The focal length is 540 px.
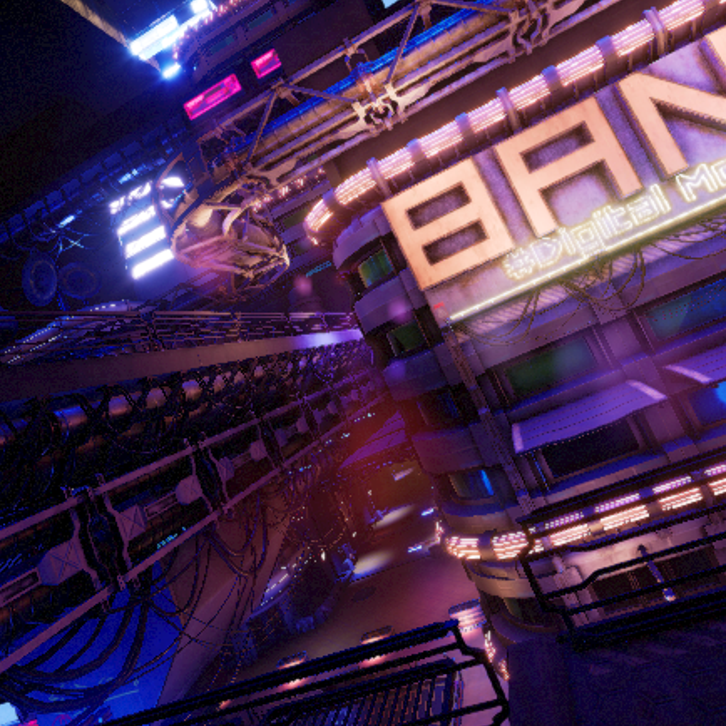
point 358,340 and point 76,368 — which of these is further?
point 358,340

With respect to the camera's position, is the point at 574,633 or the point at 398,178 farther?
the point at 398,178

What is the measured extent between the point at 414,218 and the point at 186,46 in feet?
171

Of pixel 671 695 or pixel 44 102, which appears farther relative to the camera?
pixel 44 102

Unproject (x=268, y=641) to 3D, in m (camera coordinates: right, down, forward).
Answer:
(-7.31, 20.88, 43.76)

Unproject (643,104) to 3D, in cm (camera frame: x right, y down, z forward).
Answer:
(851, -790, 1568)

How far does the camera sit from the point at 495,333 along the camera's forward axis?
19.1 meters

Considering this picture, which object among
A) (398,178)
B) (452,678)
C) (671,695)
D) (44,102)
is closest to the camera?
(671,695)

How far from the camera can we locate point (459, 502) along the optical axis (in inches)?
860

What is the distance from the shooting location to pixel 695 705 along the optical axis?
13.9ft

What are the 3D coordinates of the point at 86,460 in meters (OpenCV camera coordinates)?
(-7.16, 2.44, 14.00)

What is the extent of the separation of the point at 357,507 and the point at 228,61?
51.5 metres

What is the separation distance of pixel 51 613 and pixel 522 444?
12259 millimetres

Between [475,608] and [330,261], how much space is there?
32.5 metres

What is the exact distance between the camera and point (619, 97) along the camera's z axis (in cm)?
1602

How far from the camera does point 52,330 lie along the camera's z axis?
155 ft

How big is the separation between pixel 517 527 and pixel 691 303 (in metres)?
9.55

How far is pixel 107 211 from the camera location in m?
56.0

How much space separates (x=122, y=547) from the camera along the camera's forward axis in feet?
45.3

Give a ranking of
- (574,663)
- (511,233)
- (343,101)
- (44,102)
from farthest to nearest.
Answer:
1. (44,102)
2. (511,233)
3. (343,101)
4. (574,663)

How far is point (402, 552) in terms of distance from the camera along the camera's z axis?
51.7 m

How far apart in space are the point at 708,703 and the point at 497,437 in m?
15.1

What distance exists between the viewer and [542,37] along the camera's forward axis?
15.9m
